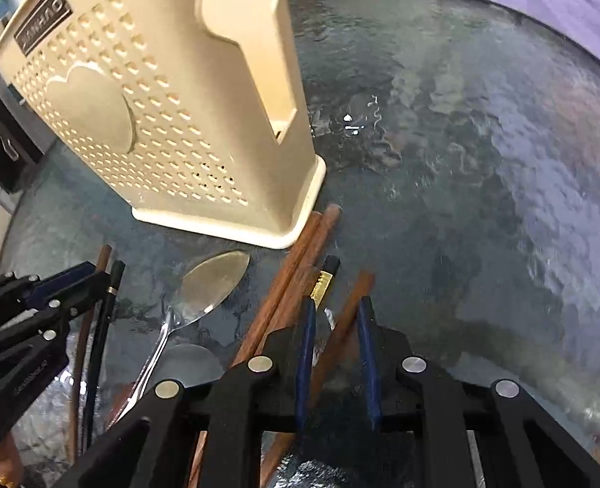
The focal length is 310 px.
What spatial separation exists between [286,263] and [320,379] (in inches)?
2.26

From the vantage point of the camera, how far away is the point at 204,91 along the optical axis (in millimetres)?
78

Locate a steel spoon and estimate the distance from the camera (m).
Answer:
[212, 283], 0.161 m

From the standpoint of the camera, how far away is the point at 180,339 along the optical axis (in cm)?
15.2

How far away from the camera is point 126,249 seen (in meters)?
0.19

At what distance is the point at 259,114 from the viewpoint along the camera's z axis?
0.10m

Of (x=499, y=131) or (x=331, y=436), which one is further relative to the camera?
(x=499, y=131)

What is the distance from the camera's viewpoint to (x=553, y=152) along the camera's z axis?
14.8 cm

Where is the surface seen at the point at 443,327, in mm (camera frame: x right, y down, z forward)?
(63, 39, 124)

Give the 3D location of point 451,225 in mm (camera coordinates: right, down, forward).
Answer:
(78, -9, 146)

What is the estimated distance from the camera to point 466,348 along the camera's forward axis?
117 mm

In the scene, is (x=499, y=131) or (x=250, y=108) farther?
(x=499, y=131)

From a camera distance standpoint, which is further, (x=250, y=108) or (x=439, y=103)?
(x=439, y=103)

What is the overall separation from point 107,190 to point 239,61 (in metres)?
0.22

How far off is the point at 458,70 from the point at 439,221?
0.16m

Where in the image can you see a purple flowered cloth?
[585, 3]

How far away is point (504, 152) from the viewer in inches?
6.21

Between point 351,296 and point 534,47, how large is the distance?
33.2 centimetres

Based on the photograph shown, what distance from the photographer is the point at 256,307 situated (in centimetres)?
15.1

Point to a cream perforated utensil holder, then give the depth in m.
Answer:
(159, 128), 0.100 m
